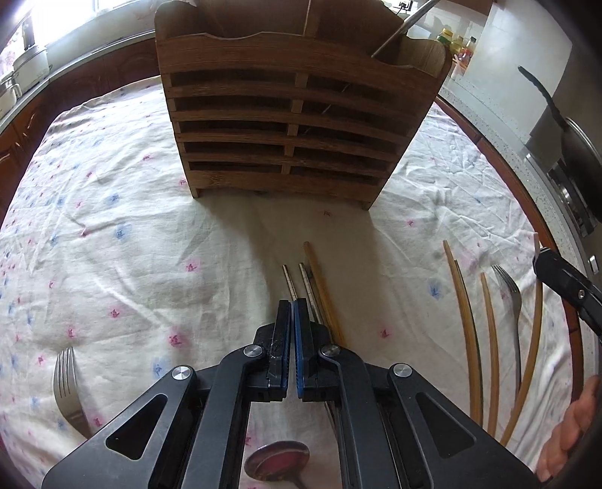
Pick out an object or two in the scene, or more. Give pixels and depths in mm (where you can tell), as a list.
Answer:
- metal chopstick (288, 280): 139 mm
- spoon (277, 461)
- fork (68, 391)
- wooden slatted utensil holder (290, 124): 115 mm

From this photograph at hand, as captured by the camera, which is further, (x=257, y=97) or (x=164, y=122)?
(x=164, y=122)

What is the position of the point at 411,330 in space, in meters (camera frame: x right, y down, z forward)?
(0.081, 0.055, 0.132)

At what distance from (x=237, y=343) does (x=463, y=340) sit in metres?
0.164

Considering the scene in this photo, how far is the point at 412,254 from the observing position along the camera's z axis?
163 millimetres

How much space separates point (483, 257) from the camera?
0.574ft

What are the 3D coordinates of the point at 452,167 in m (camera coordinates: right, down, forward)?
(0.222, -0.108, 0.246)

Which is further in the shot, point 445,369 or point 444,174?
point 444,174

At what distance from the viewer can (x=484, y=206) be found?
0.218 metres

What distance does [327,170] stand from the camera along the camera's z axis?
150mm

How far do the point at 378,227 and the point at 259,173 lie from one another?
0.098 meters

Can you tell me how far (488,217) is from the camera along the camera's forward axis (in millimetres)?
209

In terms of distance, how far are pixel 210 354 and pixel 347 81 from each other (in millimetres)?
158

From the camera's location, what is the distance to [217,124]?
0.379 feet

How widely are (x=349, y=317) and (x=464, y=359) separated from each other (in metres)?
0.106

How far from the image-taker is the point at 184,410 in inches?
2.01

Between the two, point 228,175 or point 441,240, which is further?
point 441,240

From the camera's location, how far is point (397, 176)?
20.8 centimetres
